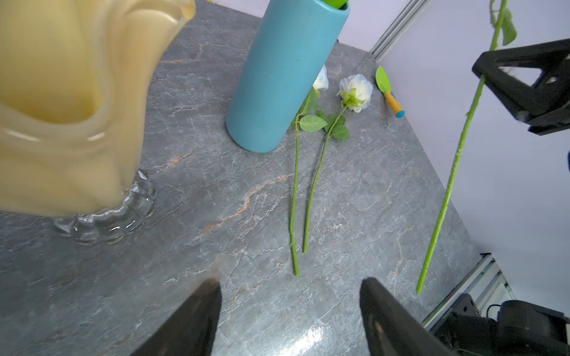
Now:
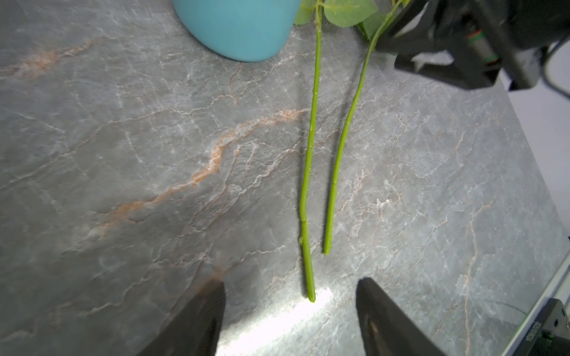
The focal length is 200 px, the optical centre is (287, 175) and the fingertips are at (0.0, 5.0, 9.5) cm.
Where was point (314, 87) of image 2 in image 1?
[295, 162]
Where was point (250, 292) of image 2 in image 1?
[266, 270]
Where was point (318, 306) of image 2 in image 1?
[301, 281]
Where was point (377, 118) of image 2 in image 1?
[333, 176]
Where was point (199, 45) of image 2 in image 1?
[237, 146]
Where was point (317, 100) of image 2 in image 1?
[297, 169]
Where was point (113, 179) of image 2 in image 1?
[203, 213]
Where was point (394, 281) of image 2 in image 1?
[345, 271]
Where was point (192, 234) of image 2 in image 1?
[238, 239]
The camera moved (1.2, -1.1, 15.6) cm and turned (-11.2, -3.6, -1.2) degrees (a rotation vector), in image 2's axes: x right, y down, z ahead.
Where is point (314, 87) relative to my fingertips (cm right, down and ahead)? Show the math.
In image 1: (295, 162)
Lens distortion: small, but non-square pixels can throw off triangulation
Depth ≈ 20.1 cm
Right of the camera ≈ 2.7 cm
Down from the camera ≈ -8.2 cm
Offset = (right, down, depth) − fingertips = (2.7, -8.2, 20.1) − (0.0, 5.0, 9.5) = (2.7, -13.2, 10.6) cm
Would the fingertips close on that exact spot? no
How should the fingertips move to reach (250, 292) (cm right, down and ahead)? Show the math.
In image 1: (266, 270)
Lens distortion: small
Corrected for the turn = (266, 270) rotated by (11.2, 3.6, 1.2) degrees = (278, 225)
Shift in y = 225 − 292 = -67 px
Pixels from centre = 225 − 175 = 50 px
Depth = (focal length × move down − pixels from centre × move ahead) ÷ shift = (200 × (-1.1) − 50 × 15.6) ÷ (-67) = (-220 − 780) ÷ (-67) = -1000 ÷ (-67) = 14.9 cm
Right of the camera ≈ -2.7 cm
Down from the camera ≈ 8.2 cm
Offset = (right, down, depth) − fingertips = (-2.7, 8.2, 14.9) − (0.0, 5.0, 9.5) = (-2.7, 3.2, 5.4) cm
Would the fingertips close on that exact spot? no
